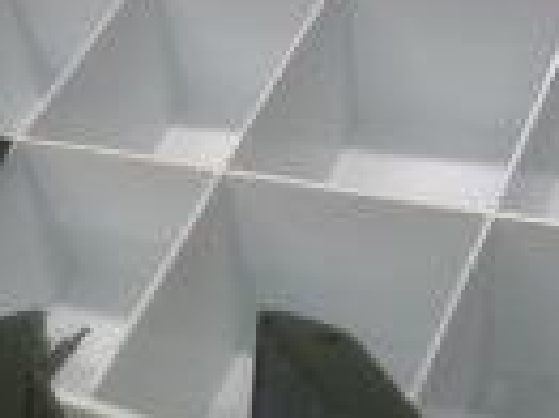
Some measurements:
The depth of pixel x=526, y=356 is 231 millimeters.
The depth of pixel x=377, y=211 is 213 millimeters.
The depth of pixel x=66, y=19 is 319 millimeters.
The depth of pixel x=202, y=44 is 306 millimeters.
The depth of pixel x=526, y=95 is 278 millimeters.
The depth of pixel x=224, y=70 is 311 millimeters.
